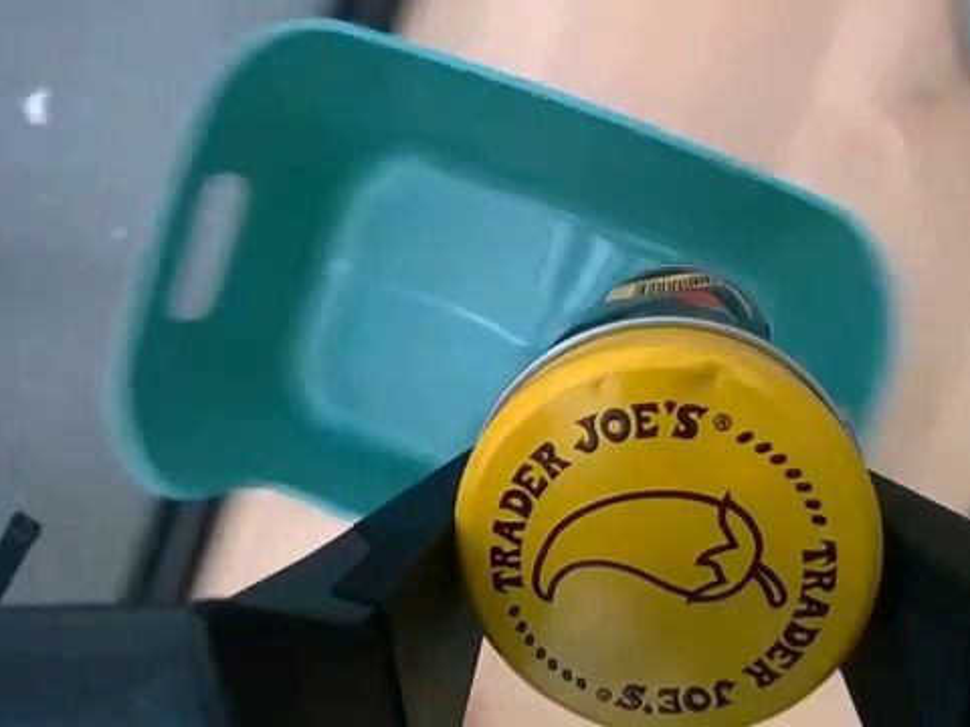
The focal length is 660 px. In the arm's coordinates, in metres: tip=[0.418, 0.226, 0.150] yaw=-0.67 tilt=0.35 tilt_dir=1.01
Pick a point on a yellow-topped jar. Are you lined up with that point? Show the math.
Yellow-topped jar: pixel (665, 524)
Going straight down, the gripper lands at: (645, 484)
Error right in the image ≈ 0.000 m
Error up in the image ≈ 0.003 m
Image right, in the arm's axes = (cos(yaw), sin(yaw)) = (cos(-0.67), sin(-0.67)) = (0.784, -0.621)
Image up, in the arm's axes = (-sin(yaw), cos(yaw)) = (0.621, 0.784)
Move = error right × image right + error up × image up = 0.000 × (0.784, -0.621) + 0.003 × (0.621, 0.784) = (0.002, 0.002) m
Target = tip + move = (0.418, 0.226) + (0.002, 0.002) = (0.420, 0.228) m
Distance to move = √(0.002² + 0.002²) = 0.003 m
Lined up (within 0.02 m)? 0.003 < 0.02, so yes
